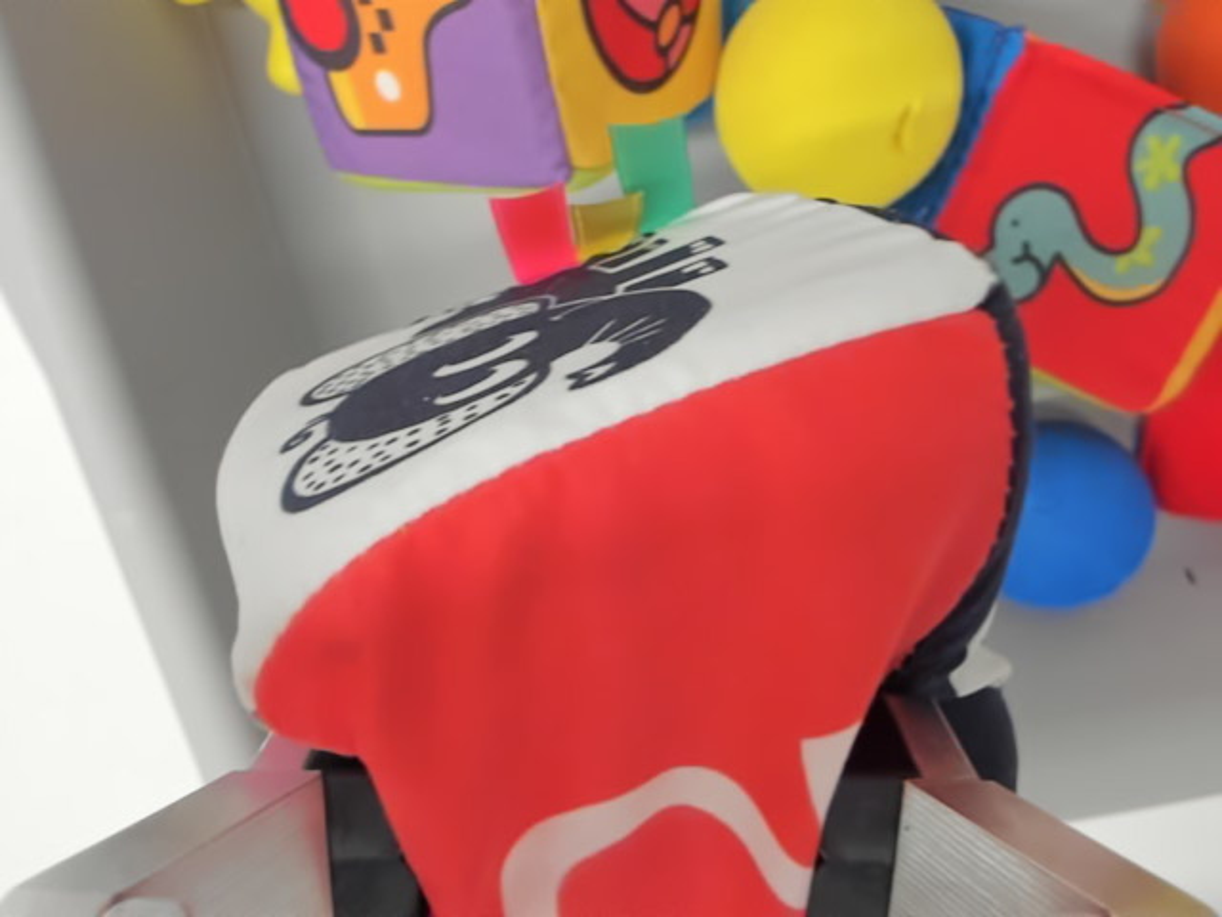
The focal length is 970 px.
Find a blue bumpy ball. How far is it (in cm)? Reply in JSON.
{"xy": [1083, 543], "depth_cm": 29.8}
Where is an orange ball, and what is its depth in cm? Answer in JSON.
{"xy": [1190, 39], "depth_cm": 26.9}
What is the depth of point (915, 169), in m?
0.239
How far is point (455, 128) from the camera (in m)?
0.219
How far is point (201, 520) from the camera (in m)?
0.252
